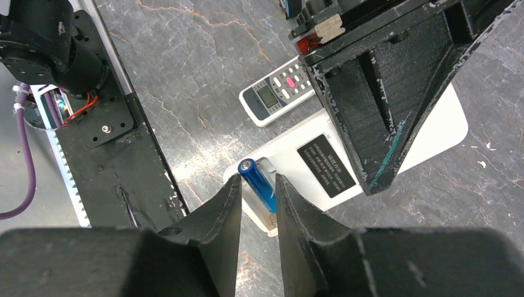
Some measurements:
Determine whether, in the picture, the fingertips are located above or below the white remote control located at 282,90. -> Below.
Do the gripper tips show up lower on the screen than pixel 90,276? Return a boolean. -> False.
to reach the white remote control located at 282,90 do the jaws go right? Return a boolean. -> True
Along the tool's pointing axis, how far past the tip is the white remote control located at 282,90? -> 19.0 centimeters.
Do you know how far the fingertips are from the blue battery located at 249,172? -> 0.8 centimeters.
